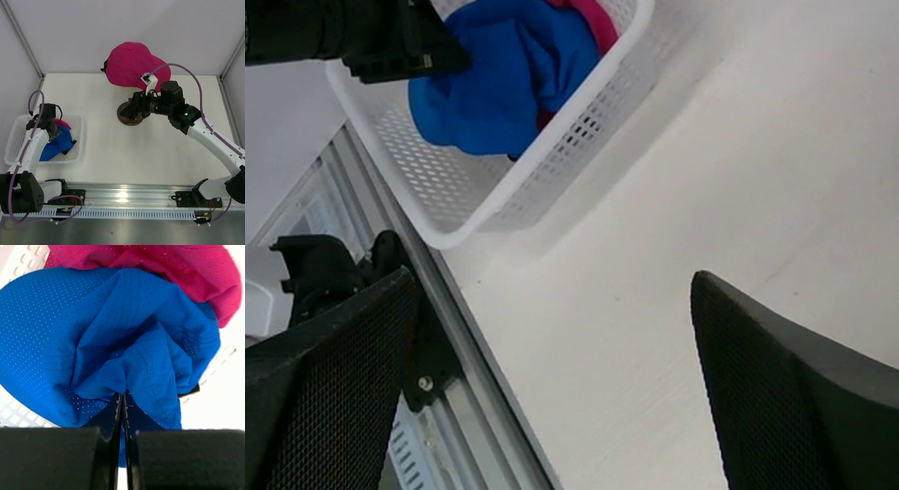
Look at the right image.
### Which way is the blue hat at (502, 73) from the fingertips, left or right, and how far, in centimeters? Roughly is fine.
5 cm left

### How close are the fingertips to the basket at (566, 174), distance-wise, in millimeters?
356 mm

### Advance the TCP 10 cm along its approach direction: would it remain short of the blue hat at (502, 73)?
Yes

